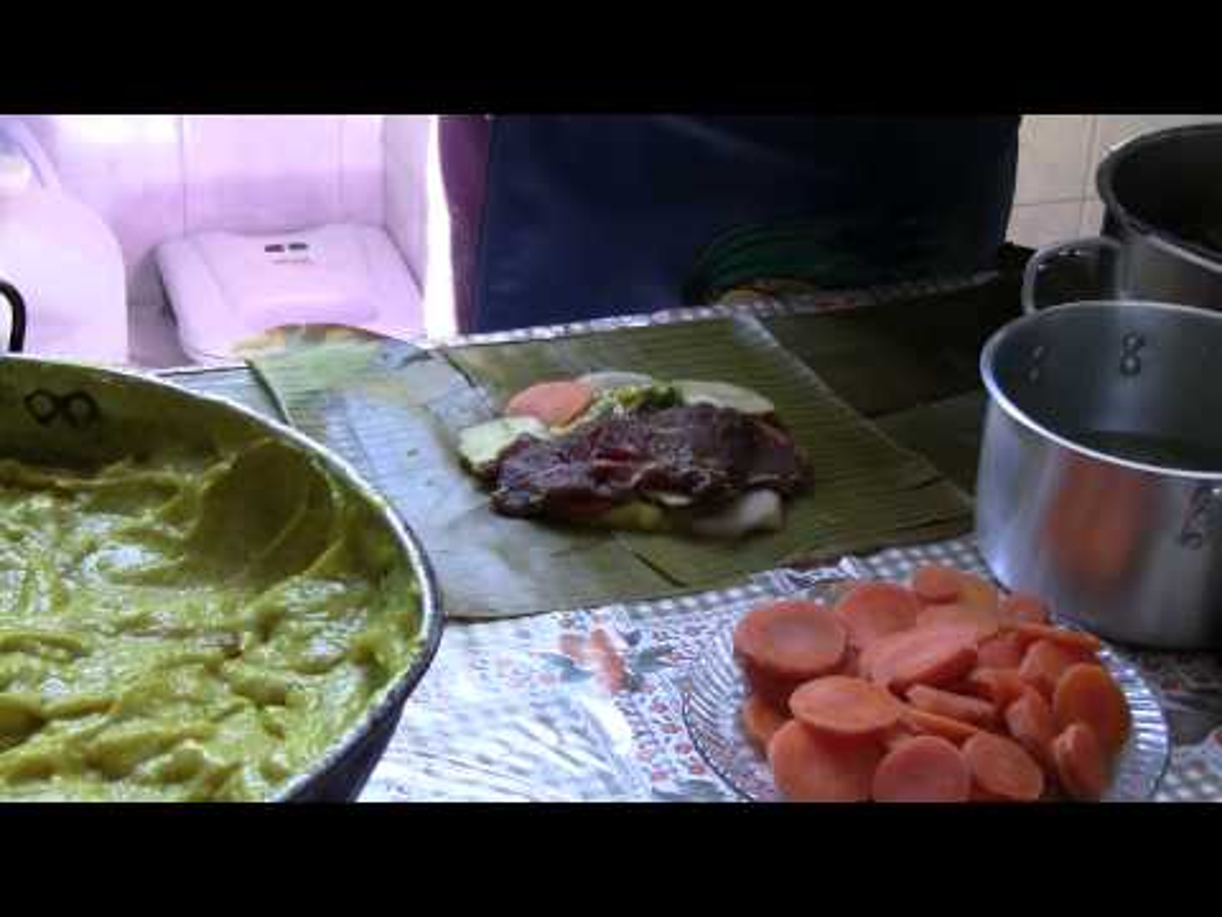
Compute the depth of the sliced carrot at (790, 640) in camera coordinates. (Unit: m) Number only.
1.077
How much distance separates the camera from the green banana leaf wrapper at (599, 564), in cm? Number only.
116.7
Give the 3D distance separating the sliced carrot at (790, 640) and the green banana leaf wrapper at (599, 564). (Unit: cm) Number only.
12.5
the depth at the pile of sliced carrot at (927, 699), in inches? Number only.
41.1
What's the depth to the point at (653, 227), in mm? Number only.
1418
